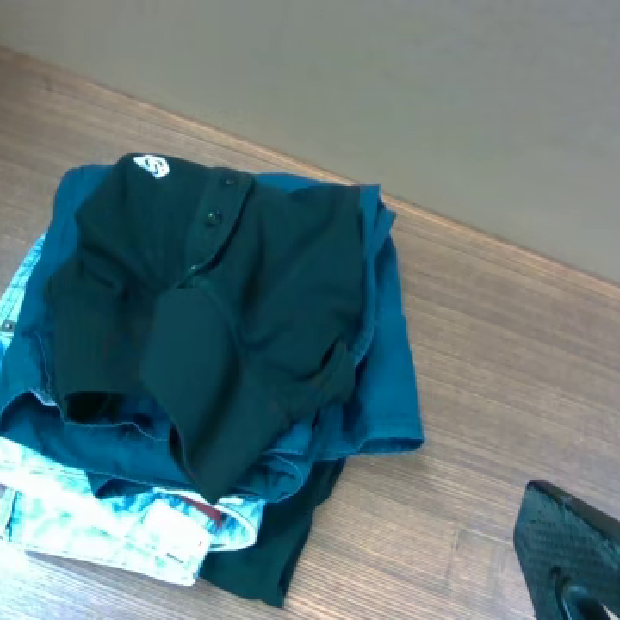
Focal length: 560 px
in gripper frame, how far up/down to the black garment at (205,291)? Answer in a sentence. It's 5.5 cm down in the gripper's frame.
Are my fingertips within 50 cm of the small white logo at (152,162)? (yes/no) yes
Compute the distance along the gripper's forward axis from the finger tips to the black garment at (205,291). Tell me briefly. Looks like 21.3 cm.
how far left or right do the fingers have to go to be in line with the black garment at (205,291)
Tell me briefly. Close to 2.5 cm left.
